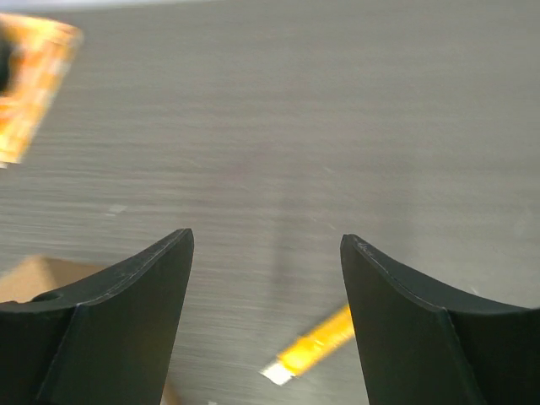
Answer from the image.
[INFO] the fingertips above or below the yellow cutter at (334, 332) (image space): above
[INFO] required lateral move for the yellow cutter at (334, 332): right
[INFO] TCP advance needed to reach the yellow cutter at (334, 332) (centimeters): 2
